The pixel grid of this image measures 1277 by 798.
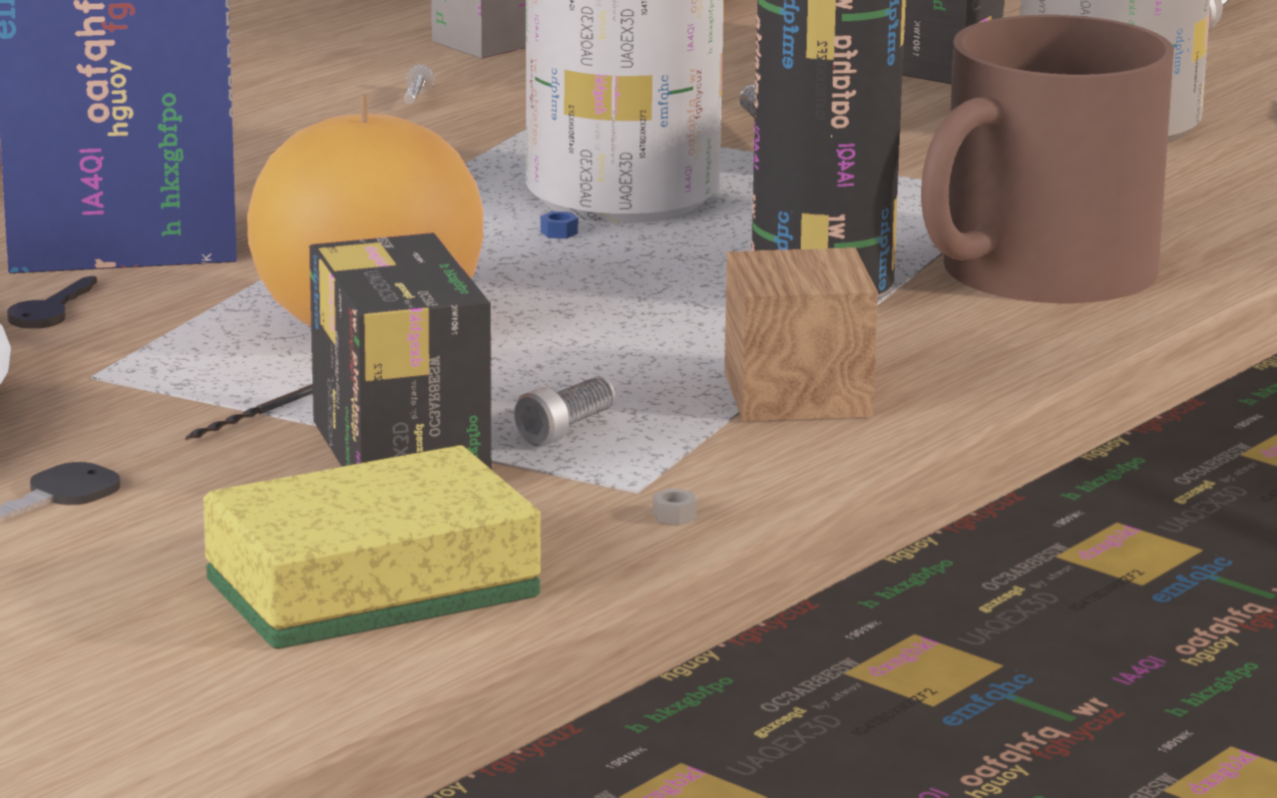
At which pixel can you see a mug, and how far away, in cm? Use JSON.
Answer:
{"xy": [1052, 159], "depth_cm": 133.3}

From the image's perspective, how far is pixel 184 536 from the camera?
115.1 cm

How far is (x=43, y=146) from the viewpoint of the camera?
53.29 inches

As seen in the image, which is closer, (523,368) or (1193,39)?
(523,368)

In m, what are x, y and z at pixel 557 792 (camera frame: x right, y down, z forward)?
(-0.053, 0.256, 2.391)

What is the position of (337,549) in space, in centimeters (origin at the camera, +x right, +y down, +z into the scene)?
(-8.8, 4.4, 107.4)

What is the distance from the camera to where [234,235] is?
138.0cm

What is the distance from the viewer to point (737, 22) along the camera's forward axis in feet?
5.55

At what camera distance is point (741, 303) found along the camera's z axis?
1.23 meters

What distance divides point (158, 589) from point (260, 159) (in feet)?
1.36

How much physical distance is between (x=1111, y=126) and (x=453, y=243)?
24.6 centimetres

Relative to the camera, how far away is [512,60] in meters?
1.63

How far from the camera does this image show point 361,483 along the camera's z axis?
43.98 inches

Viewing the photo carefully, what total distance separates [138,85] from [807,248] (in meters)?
0.25

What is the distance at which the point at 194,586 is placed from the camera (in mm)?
1117

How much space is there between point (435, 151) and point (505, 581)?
0.764 ft

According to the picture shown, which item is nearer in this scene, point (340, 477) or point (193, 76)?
point (340, 477)

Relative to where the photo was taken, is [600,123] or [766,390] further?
[600,123]
